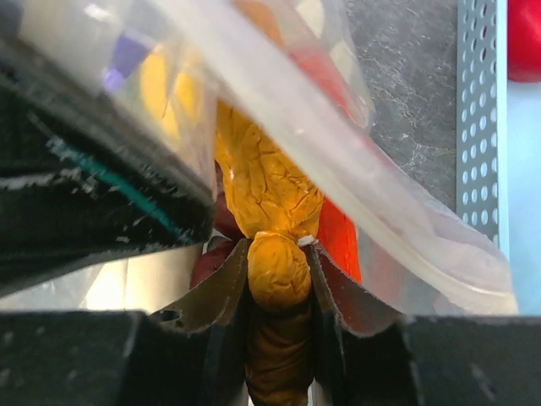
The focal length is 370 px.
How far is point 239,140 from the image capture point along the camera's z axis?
0.118 metres

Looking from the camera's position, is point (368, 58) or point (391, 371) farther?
point (368, 58)

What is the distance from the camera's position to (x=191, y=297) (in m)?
0.088

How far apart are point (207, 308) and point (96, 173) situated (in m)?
0.035

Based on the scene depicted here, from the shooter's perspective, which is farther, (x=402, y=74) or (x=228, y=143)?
(x=402, y=74)

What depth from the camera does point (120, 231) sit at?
0.080 metres

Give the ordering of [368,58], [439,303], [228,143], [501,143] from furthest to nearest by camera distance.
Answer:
[368,58], [439,303], [501,143], [228,143]

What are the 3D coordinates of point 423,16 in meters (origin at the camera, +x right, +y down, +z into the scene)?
(0.123, -0.150, 0.288)

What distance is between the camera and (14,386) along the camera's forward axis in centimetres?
3.1

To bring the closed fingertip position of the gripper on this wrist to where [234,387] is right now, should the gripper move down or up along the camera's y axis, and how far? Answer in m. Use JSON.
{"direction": "down", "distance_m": 0.027}

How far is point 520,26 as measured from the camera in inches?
8.75

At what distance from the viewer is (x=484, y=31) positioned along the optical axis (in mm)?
229

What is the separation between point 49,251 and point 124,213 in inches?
0.65

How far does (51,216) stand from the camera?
71 mm

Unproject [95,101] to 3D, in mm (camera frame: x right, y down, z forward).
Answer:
(-31, -18, 65)

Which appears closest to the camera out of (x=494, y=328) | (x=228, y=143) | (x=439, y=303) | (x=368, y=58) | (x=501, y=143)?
(x=494, y=328)

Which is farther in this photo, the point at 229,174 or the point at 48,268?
the point at 229,174

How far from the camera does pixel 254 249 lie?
0.100 meters

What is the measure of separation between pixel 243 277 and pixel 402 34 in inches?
10.55

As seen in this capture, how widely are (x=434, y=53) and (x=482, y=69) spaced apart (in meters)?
0.066

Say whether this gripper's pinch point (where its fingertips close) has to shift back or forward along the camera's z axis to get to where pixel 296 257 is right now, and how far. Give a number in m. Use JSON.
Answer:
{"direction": "back", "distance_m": 0.051}

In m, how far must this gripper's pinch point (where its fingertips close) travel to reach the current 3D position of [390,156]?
0.168

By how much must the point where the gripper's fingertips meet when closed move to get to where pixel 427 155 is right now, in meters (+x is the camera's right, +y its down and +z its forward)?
(0.117, -0.054, 0.129)

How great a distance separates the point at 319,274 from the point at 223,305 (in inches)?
1.25

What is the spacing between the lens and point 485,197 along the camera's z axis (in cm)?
21.9

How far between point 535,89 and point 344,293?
0.929 ft

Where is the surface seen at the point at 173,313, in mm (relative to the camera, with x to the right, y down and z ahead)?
(-20, 23, 76)
